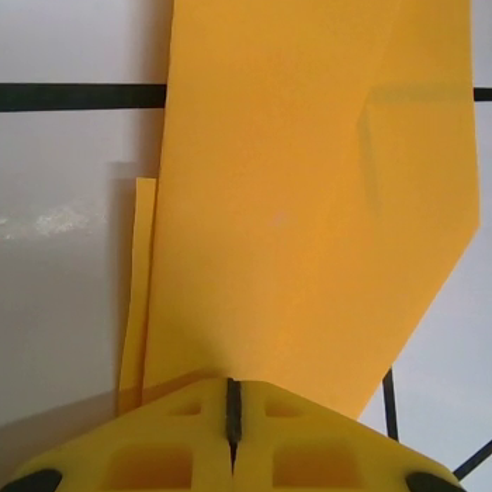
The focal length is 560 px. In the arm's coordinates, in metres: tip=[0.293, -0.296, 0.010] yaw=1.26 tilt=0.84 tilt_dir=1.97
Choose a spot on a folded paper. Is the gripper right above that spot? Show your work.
Folded paper: pixel (319, 148)
Spot straight below the gripper: (216, 403)
Offset right in the image ≈ 0.024 m
Offset up in the image ≈ 0.047 m
Image right, in the arm's axes = (cos(yaw), sin(yaw)) = (cos(1.26), sin(1.26)) = (0.306, 0.952)
Image up, in the arm's axes = (-sin(yaw), cos(yaw)) = (-0.952, 0.306)
Move = offset right × image right + offset up × image up = 0.024 × (0.306, 0.952) + 0.047 × (-0.952, 0.306) = (-0.037, 0.037) m
Goal = tip + move = (0.293, -0.296) + (-0.037, 0.037) = (0.256, -0.259) m
Length of the move = √((-0.037)² + 0.037²) = 0.052 m
Lined up (within 0.02 m)? 0.052 ≥ 0.02, so no
